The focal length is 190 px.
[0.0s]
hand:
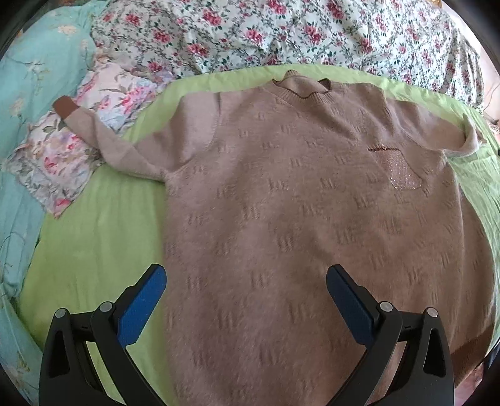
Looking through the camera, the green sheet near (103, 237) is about 26.3 centimetres away.
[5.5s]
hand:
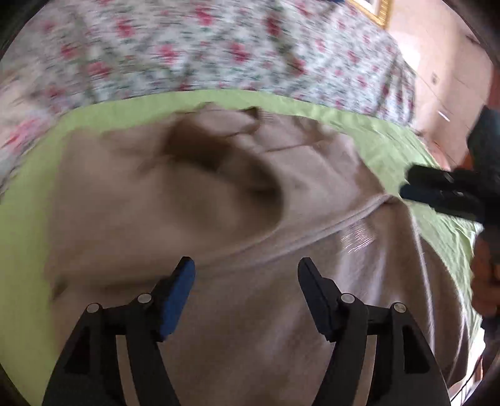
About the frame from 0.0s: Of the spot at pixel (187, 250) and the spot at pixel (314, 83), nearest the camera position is the spot at pixel (187, 250).
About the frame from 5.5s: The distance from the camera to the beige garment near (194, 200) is 19.2 centimetres.
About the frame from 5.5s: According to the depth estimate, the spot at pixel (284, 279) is 16.2 centimetres from the camera.
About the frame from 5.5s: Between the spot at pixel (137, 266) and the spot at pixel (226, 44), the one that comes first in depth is the spot at pixel (137, 266).
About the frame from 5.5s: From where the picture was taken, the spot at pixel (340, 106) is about 48.1 centimetres away.
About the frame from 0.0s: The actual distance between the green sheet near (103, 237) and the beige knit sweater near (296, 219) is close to 30.8 centimetres.
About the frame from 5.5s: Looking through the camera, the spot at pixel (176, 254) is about 15.3 centimetres away.
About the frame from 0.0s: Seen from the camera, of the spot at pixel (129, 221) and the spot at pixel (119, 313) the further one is the spot at pixel (129, 221).
